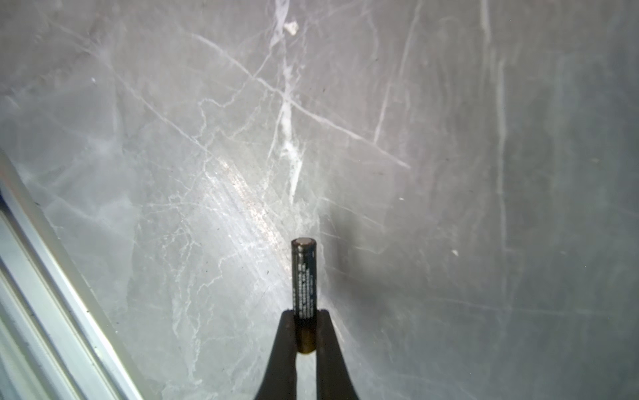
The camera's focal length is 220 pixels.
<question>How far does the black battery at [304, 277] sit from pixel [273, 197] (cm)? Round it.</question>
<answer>roughly 5 cm</answer>
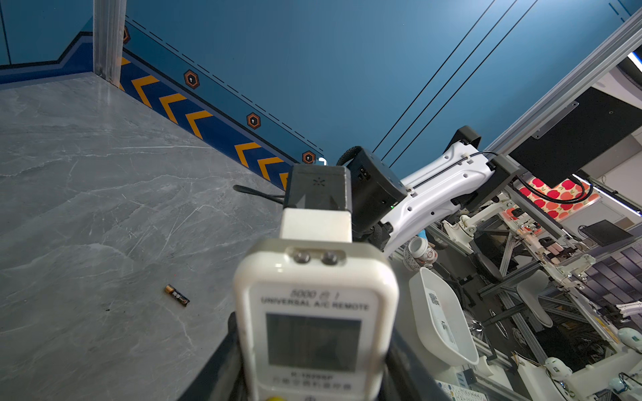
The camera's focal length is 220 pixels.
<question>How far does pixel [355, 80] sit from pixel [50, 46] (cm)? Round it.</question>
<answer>roughly 71 cm</answer>
